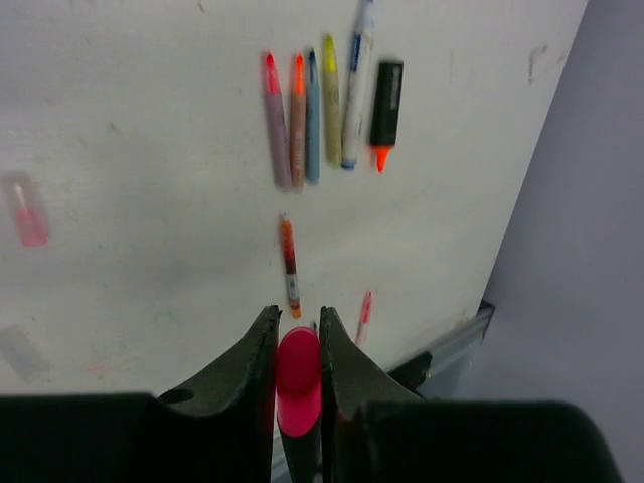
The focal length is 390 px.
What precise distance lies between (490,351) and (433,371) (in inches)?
6.94

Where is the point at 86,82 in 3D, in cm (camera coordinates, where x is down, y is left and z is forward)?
(-8.9, 13.2, 21.2)

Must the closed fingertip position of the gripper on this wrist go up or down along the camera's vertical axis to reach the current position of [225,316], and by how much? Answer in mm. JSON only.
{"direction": "down", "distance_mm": 40}

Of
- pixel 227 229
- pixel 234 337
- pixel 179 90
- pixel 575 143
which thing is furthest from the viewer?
pixel 575 143

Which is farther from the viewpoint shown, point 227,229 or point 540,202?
point 540,202

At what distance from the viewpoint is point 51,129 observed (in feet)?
0.694

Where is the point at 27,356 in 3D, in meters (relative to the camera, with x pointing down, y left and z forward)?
(0.074, 0.198, 0.256)

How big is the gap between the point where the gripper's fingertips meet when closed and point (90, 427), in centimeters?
11.7

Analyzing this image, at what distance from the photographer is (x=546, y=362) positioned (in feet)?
2.351

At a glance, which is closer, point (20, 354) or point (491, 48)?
point (20, 354)

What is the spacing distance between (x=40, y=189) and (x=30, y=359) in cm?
11.9

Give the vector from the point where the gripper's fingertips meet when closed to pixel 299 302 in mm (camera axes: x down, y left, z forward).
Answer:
(33, 21, 246)

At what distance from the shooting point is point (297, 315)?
0.403 m

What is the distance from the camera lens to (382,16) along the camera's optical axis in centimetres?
31.6

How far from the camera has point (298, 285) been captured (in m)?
0.383

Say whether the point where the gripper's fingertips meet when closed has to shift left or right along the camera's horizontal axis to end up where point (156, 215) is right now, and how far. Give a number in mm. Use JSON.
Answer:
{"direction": "left", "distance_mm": 110}

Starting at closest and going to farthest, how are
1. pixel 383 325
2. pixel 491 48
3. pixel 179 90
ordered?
pixel 179 90
pixel 491 48
pixel 383 325

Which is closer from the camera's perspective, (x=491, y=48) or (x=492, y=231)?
(x=491, y=48)

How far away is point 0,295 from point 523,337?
77.8 cm

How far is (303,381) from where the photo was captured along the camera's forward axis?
134mm

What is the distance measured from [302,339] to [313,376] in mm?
13

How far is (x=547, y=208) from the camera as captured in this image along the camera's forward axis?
25.60 inches

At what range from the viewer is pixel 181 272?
302 mm

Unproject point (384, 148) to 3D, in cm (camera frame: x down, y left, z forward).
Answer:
(-8.9, -5.3, 36.4)

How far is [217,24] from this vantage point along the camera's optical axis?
0.241 metres

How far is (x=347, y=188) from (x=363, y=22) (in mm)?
141

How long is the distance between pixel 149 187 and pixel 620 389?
75.3 cm
